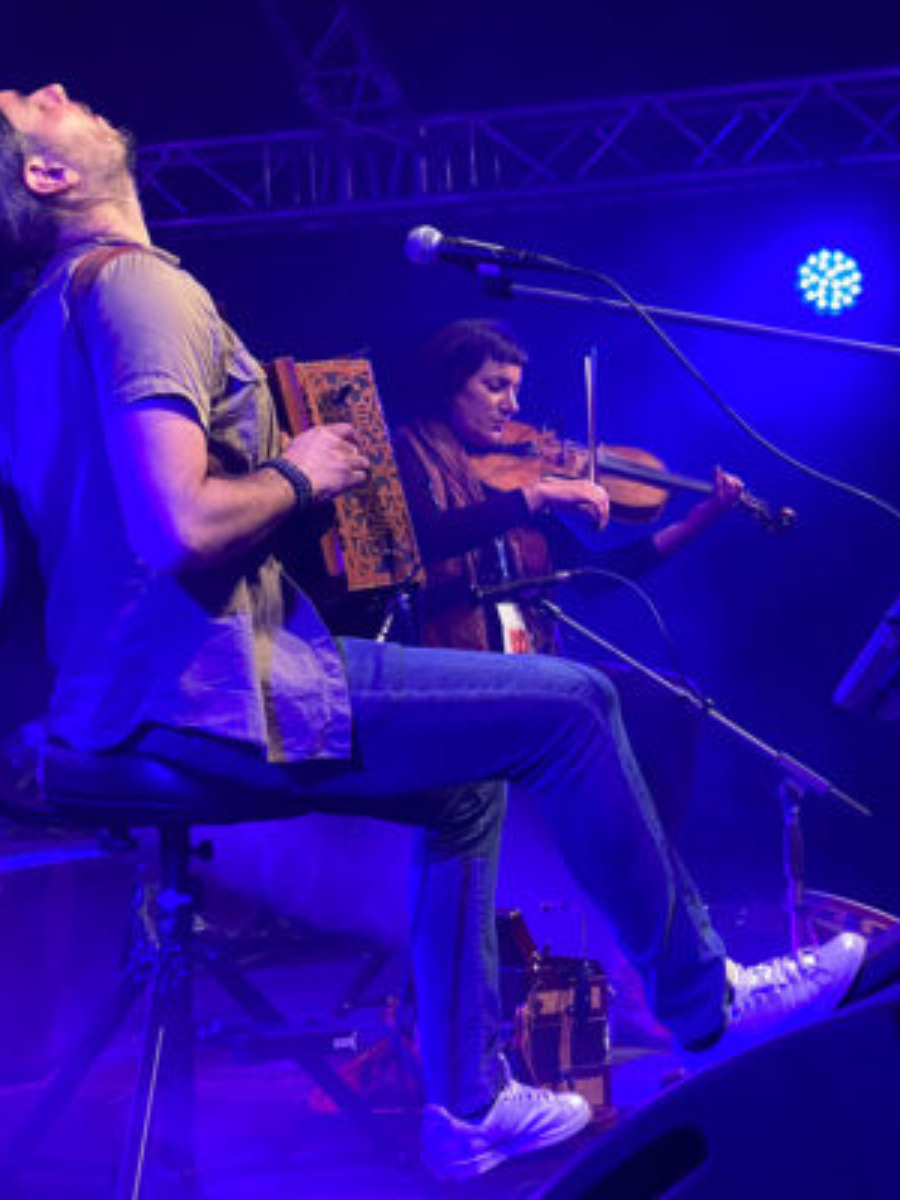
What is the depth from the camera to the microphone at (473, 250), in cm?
250.0
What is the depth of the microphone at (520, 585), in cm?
395.4
